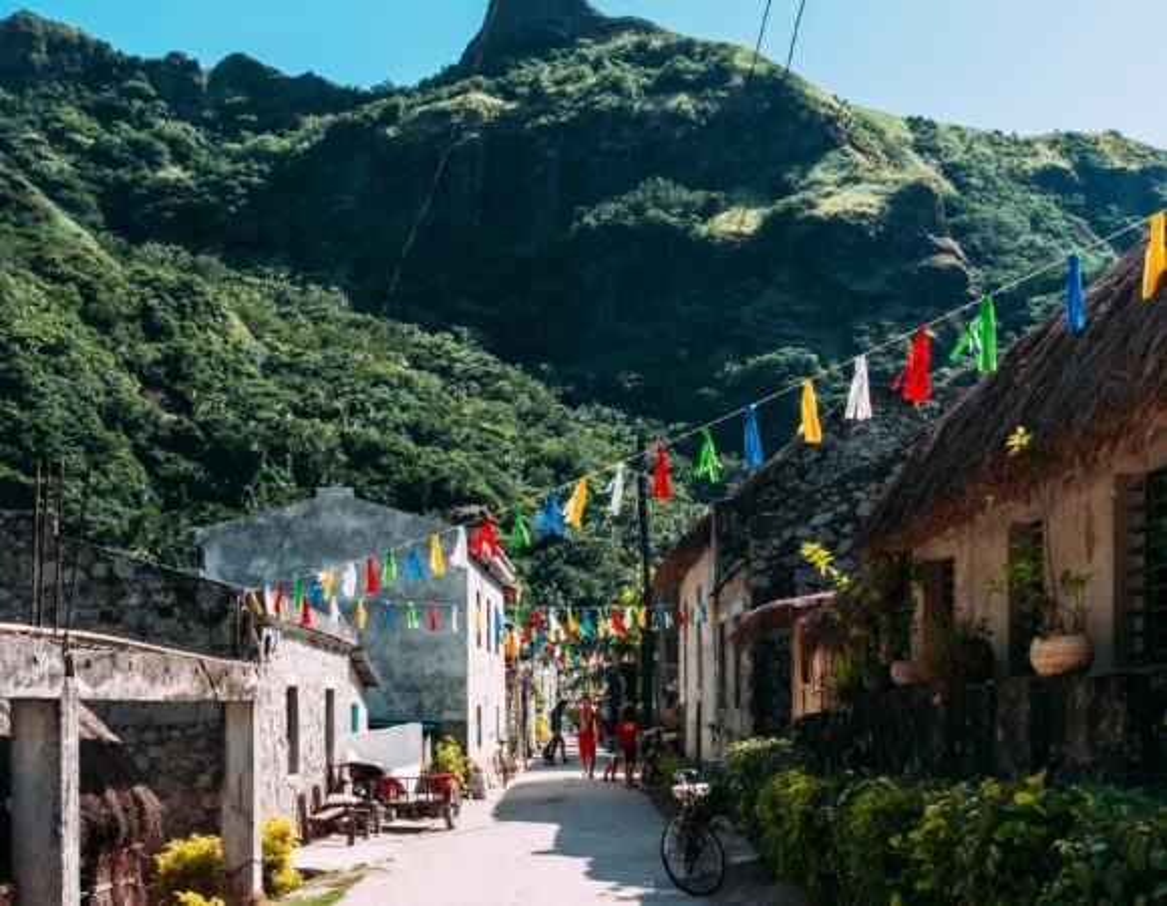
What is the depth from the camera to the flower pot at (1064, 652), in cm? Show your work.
Edges: (1028, 658), (1092, 650)
Physical size parallel to the image plane ~ 37.2 cm
Apparent size = sqrt((1092 - 1028)**2 + (658 - 650)**2) = 64 px
Focal length ~ 1610 px
Distance = focal length * physical size / apparent size = 1610 * 37.2 / 64 = 935.8 cm
